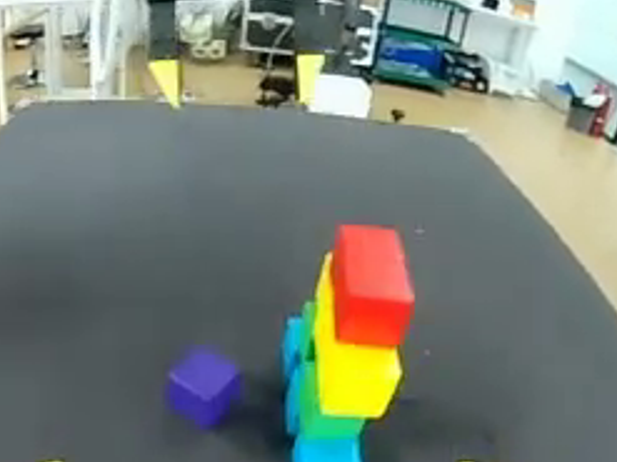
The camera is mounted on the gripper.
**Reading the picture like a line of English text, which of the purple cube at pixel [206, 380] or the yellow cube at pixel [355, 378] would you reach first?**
the purple cube

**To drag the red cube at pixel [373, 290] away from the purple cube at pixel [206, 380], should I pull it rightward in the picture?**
yes

